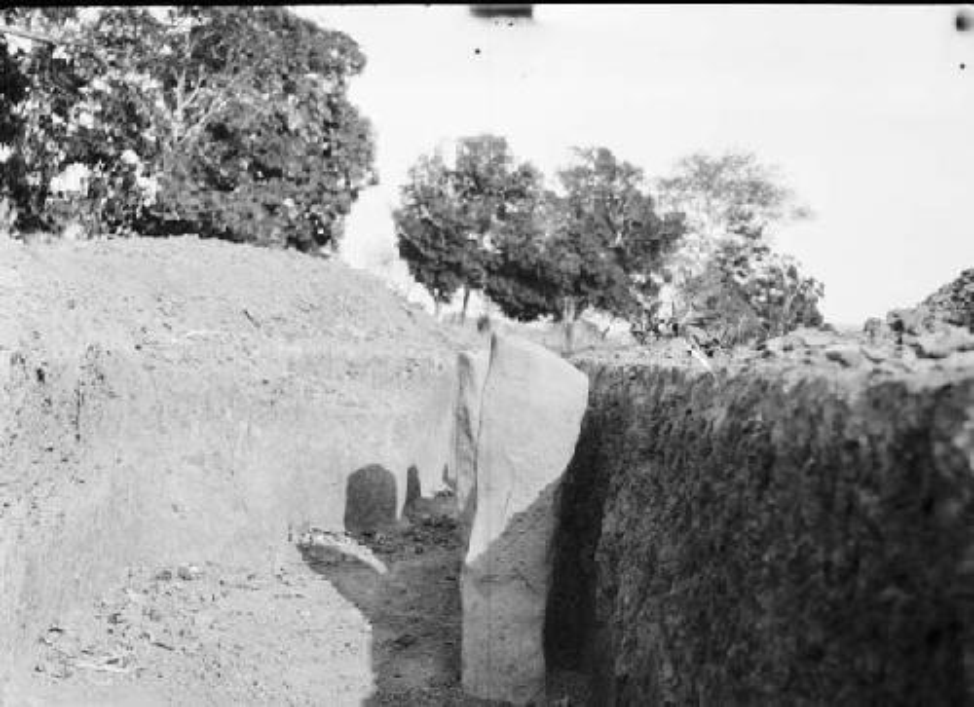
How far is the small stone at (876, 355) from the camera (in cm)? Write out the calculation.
Edges: (860, 352), (889, 356)
True span ~ 9.6 cm
Apparent span = sqrt((889 - 860)**2 + (356 - 352)**2) = 29 px
Focal length ~ 970 px
Distance = focal length * true span / apparent span = 970 * 9.6 / 29 = 321.1 cm
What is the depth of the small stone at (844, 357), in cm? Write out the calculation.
Edges: (825, 350), (863, 360)
True span ~ 13.0 cm
Apparent span = sqrt((863 - 825)**2 + (360 - 350)**2) = 39 px
Distance = focal length * true span / apparent span = 970 * 13.0 / 39 = 323.3 cm
